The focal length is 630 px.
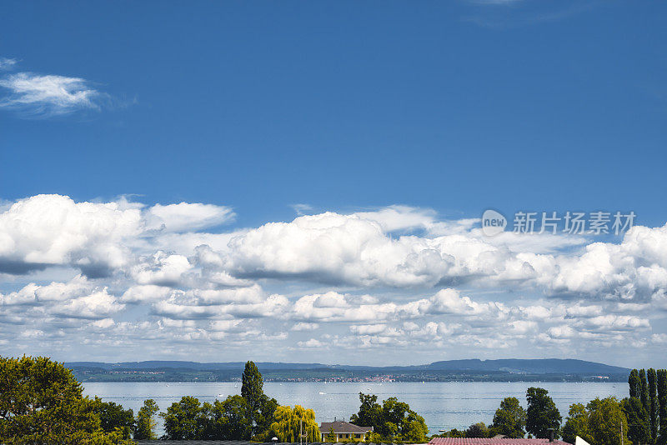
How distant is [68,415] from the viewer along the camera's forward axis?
147 ft

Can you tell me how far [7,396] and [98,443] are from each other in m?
7.20

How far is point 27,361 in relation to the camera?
4612 cm

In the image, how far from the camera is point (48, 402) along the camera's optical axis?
4519 cm

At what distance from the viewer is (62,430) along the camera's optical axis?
1748 inches

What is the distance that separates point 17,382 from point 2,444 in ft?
14.6

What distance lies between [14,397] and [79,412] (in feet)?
14.9

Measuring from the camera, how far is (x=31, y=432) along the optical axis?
144 ft

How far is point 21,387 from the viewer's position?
44.9 metres

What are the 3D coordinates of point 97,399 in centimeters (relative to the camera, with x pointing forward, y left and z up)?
(5166, 1944, -1457)

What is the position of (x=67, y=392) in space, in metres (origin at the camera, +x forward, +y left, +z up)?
(46.19, 19.53, -12.54)

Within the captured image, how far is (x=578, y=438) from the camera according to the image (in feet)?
209

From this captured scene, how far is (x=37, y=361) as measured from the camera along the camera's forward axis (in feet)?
152

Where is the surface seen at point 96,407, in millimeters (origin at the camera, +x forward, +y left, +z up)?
(48031, 18138, -14121)

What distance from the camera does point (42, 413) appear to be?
43875 mm
